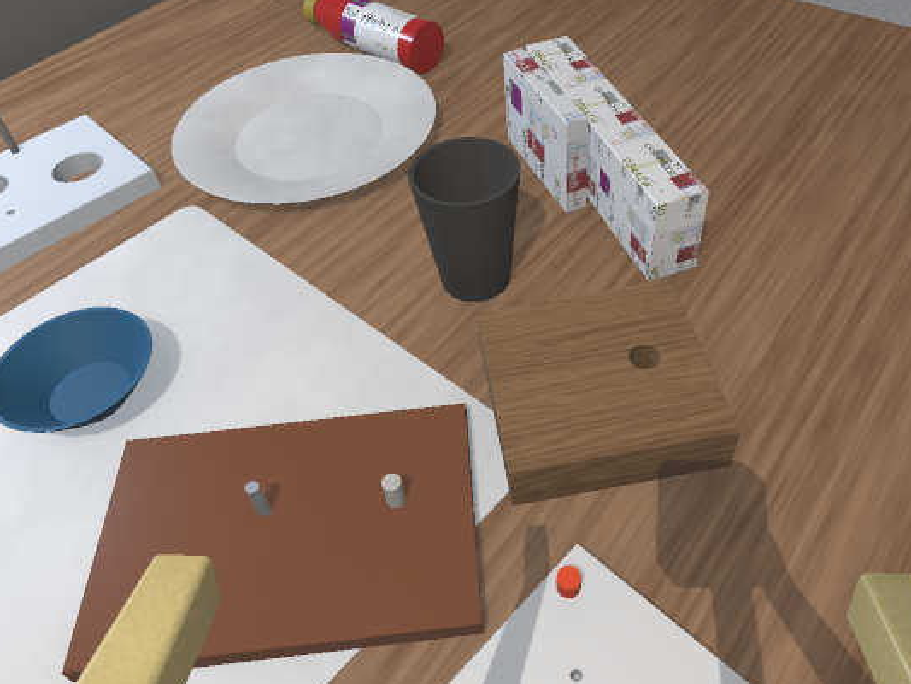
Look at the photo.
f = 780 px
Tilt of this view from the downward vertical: 41°
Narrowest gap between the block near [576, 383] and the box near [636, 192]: 3.0 cm
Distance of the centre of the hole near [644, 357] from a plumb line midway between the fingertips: 23.1 cm
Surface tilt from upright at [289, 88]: 70°
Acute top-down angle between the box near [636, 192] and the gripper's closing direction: 68°
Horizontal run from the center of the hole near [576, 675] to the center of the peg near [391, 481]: 11.9 cm
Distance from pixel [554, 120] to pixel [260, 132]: 26.1 cm
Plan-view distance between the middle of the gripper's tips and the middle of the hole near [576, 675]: 7.0 cm
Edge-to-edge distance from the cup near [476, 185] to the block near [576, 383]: 3.3 cm
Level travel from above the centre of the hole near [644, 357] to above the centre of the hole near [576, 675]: 16.0 cm
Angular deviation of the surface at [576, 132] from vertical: 0°
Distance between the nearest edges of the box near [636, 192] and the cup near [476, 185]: 7.0 cm
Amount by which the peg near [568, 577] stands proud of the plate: 1.0 cm
